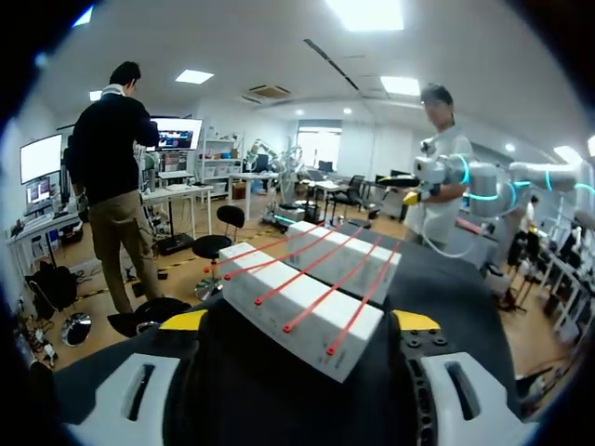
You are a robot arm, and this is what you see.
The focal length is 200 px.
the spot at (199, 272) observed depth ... 6 feet
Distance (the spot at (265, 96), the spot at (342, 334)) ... 16 feet
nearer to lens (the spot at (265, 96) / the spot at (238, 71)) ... the spot at (238, 71)
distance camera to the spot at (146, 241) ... 3 feet
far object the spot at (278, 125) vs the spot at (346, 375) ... the spot at (278, 125)
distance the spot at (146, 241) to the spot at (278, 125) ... 18 feet
